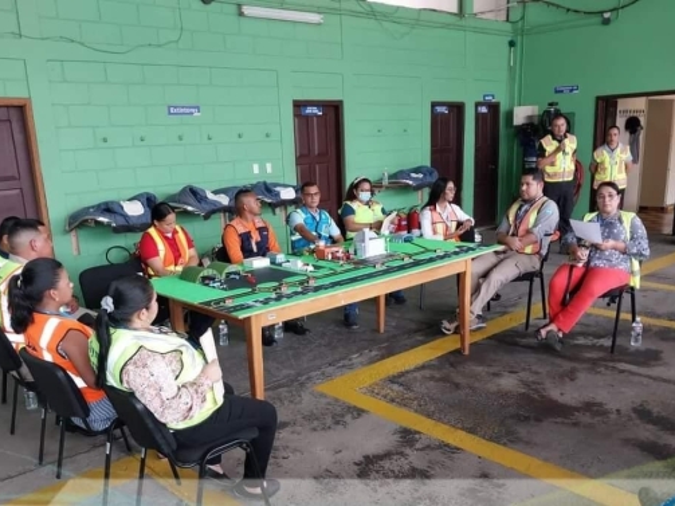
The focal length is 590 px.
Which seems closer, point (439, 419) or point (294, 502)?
point (294, 502)

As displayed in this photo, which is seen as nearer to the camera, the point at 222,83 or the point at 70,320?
the point at 70,320

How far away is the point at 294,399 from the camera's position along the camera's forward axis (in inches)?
141

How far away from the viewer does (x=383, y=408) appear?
3430mm

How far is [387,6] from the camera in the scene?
24.9 feet

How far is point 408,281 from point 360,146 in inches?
164

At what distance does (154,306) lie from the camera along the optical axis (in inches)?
86.7

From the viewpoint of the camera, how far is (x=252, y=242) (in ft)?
15.0

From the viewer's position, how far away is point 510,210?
4838 millimetres

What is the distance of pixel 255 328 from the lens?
2.96 meters

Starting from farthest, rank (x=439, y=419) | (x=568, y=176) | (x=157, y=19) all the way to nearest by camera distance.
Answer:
(x=568, y=176), (x=157, y=19), (x=439, y=419)

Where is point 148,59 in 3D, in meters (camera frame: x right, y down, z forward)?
(-1.80, -1.84, 5.65)

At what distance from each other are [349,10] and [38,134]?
3.93 m

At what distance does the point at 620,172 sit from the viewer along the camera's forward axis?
25.3 feet

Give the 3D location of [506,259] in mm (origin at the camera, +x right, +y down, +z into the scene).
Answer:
(1319, 53, 4661)

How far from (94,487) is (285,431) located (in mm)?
968

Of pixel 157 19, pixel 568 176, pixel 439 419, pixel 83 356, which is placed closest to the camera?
pixel 83 356

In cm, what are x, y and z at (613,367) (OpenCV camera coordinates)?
(181, 75, 392)

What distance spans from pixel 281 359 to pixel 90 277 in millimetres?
1422

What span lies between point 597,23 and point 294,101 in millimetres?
4682

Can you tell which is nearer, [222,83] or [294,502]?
[294,502]

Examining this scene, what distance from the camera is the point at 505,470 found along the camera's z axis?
2777 millimetres

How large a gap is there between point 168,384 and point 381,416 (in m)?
1.58
